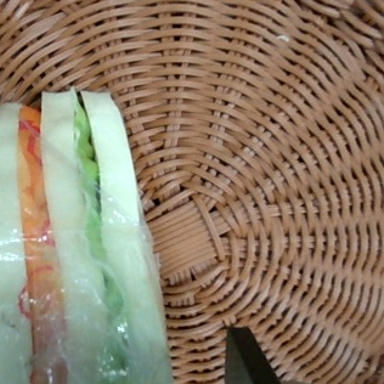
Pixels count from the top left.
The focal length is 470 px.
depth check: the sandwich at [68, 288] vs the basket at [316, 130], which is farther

The basket.

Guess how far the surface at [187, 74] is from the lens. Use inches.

7.5 in.

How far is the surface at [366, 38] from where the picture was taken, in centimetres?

20.0 cm.

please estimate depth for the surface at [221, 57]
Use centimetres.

19.3 cm.

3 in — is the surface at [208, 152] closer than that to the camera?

No.

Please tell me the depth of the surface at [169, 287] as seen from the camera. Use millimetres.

200 mm.

